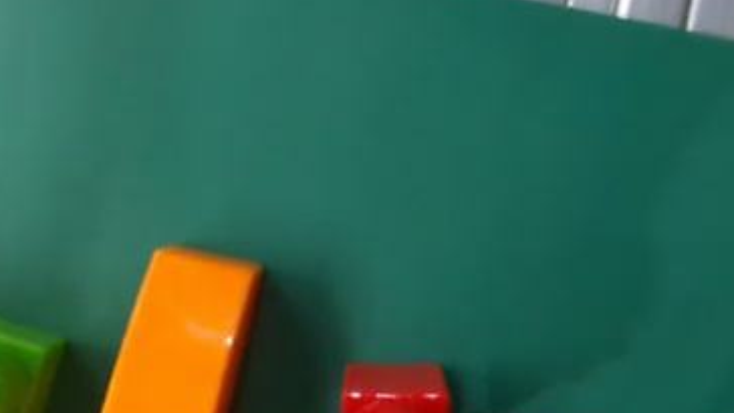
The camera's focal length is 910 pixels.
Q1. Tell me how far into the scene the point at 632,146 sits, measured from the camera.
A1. 29.5 centimetres

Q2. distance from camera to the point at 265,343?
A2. 30.0 centimetres

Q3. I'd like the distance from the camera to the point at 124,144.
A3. 29.7 centimetres

